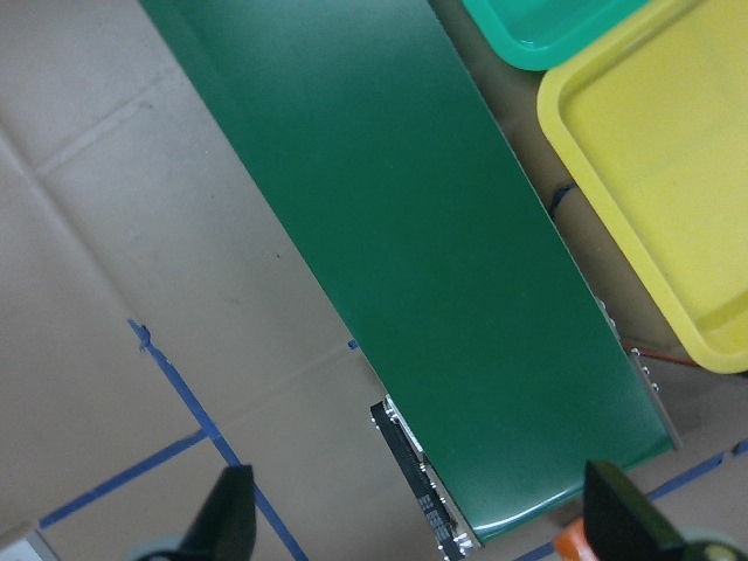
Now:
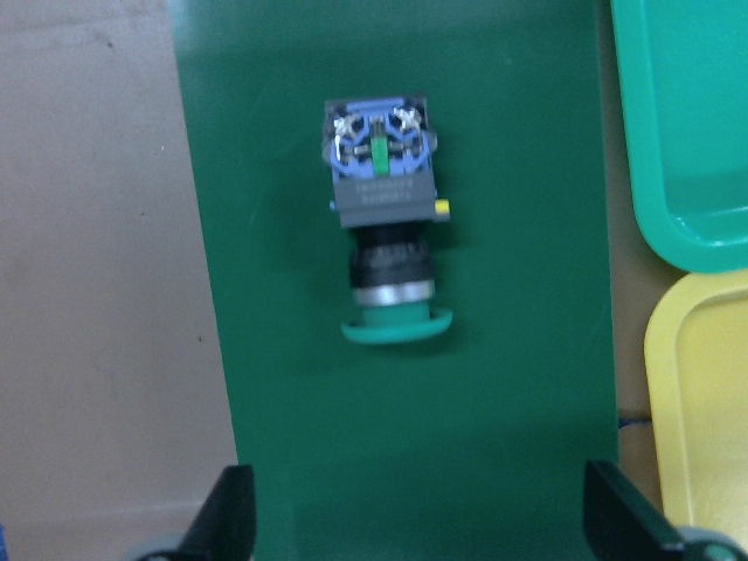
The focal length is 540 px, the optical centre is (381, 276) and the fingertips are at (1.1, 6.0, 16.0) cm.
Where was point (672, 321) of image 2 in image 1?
[553, 112]
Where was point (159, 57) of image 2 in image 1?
[182, 98]
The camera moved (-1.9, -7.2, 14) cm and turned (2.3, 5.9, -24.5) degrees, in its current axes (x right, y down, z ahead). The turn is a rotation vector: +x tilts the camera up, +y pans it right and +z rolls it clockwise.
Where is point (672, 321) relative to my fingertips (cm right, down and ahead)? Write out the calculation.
Match in image 1: (553, 112)
Lens distortion: small
Without the rotation = (553, 112) rotated by (-2.3, -5.9, 24.5) degrees = (539, 210)
Disparity in x = 539 − 672 = -133 px
Pixels from centre = 539 − 381 = 158 px
Depth = (focal length × move right − pixels from centre × move ahead) ÷ disparity = (540 × (-1.9) − 158 × 14) ÷ (-133) = (-1026 − 2212) ÷ (-133) = -3238 ÷ (-133) = 24.3 cm
Right of the camera = (x − centre x) × depth ÷ focal length = (672 − 381) × 24.3 ÷ 540 = 13.1 cm
Down from the camera = (y − centre y) × depth ÷ focal length = (321 − 276) × 24.3 ÷ 540 = 2.0 cm
Offset = (right, down, depth) − fingertips = (13.1, 2.0, 24.3) − (1.1, 6.0, 16.0) = (12.0, -4.0, 8.3) cm
Between the fingers? no
